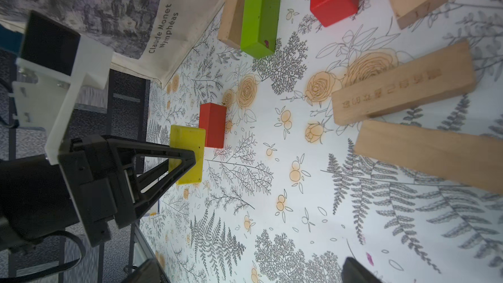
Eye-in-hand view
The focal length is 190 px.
Check whether the end effector's approach axis comes within 0.036m of the red block located at x=212, y=111. Answer: no
Estimate how much forward motion is left before the fingertips come level with the red block located at x=212, y=111. In metres, please. Answer: 0.210m
Give the straight-line distance between the green block located at x=262, y=1 and the tool tip. In metres, please. Answer: 0.234m
What's the spacing between the jaw tips and the plain block located at x=439, y=76? In metres, please. Answer: 0.147m
